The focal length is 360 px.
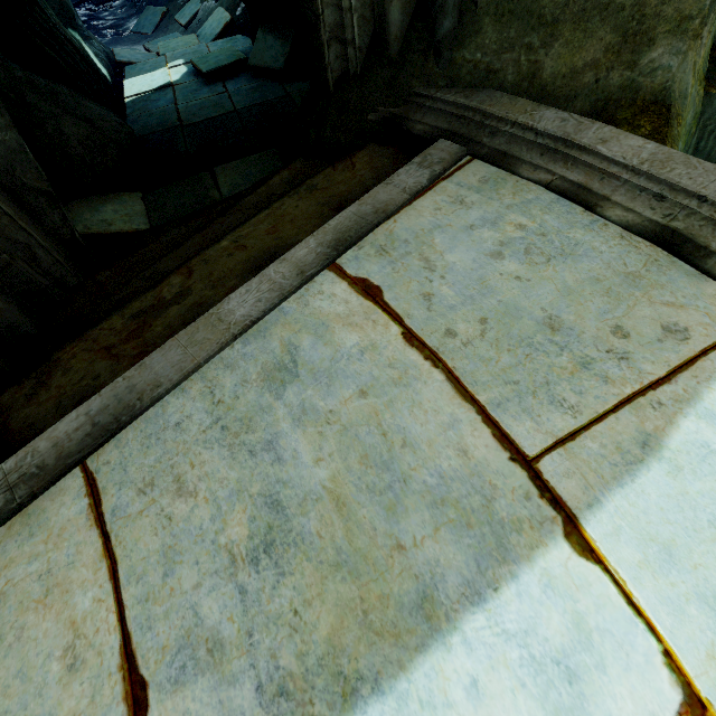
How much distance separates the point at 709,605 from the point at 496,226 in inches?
67.7

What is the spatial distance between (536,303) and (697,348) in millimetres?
622

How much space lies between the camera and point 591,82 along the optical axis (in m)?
2.23

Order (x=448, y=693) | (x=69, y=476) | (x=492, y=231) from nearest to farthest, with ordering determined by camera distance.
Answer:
(x=448, y=693)
(x=69, y=476)
(x=492, y=231)

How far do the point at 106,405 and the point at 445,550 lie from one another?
1.51 m

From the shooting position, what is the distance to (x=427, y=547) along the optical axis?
1180 mm

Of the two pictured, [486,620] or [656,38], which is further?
[656,38]

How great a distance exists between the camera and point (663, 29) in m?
2.04

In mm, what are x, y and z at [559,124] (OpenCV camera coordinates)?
(1167, -1348, 2068)

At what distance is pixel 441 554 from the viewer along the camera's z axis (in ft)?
3.82

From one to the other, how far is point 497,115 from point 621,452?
2.08 meters

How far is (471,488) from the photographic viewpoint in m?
1.26

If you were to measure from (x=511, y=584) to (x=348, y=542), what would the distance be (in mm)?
523

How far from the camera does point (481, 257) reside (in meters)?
1.84

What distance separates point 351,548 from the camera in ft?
3.95

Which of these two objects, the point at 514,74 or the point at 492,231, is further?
the point at 514,74

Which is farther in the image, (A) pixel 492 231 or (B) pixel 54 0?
(B) pixel 54 0

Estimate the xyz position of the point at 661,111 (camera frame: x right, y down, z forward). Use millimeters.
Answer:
(1874, -1522, 2209)

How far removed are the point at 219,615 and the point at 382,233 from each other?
1857 mm

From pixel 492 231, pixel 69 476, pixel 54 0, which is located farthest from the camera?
pixel 54 0

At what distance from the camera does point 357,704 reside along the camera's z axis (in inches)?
39.3

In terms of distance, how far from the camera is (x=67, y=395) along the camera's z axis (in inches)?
71.2

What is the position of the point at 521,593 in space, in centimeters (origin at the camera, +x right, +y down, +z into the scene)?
(50, 72, 109)
